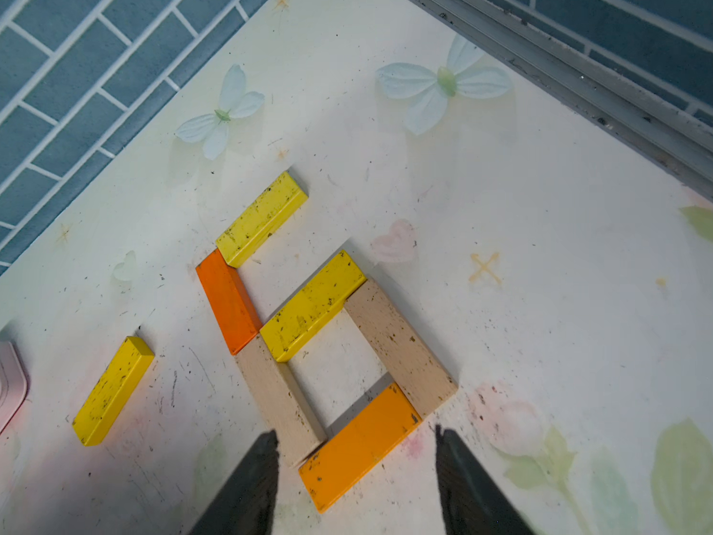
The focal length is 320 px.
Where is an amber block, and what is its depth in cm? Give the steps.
Location: (359, 452)
Edge pixels: (308, 492), (408, 401)
Span in the image = √((408 - 308)² + (492 - 401)²) = 135 px
Physical span ≈ 8.8 cm
Distance from the camera = focal length · physical span / span in the image = 320 · 8.8 / 135 = 20.9 cm
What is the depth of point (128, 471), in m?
0.285
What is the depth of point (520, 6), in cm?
31.1
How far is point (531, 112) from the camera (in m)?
0.245
